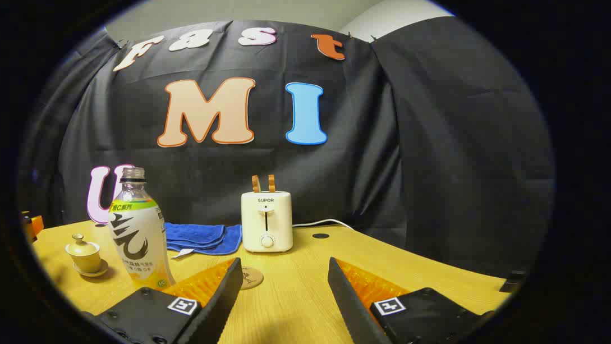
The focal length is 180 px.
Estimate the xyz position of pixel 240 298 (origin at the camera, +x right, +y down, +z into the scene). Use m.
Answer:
(-0.093, 0.217, 0.195)

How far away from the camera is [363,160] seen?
75.1 cm

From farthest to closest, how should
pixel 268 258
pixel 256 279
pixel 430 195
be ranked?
pixel 430 195 → pixel 268 258 → pixel 256 279

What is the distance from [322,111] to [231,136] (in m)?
0.382

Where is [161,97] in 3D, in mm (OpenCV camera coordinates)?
(-575, -369, 505)

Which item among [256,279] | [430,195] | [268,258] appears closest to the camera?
[256,279]

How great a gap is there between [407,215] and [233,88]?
37.78 inches

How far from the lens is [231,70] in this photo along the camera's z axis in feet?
1.951

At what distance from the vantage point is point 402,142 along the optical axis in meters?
0.768

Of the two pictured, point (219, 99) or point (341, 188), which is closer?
point (219, 99)

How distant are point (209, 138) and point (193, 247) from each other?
42.6 centimetres

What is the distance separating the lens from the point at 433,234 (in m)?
0.571

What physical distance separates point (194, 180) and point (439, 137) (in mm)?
996

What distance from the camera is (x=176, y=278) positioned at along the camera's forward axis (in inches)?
8.48

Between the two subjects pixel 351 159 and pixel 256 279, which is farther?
pixel 351 159

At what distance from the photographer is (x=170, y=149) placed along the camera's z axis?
538 millimetres

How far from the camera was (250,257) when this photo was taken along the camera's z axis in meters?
0.366

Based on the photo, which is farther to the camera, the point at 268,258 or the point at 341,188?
the point at 341,188

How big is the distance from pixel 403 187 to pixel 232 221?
2.524 ft

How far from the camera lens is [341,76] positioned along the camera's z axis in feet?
2.468

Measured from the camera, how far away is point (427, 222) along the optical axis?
61.3cm

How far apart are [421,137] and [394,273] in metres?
0.658

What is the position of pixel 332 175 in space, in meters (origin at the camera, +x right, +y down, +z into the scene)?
(0.107, 0.017, 0.704)
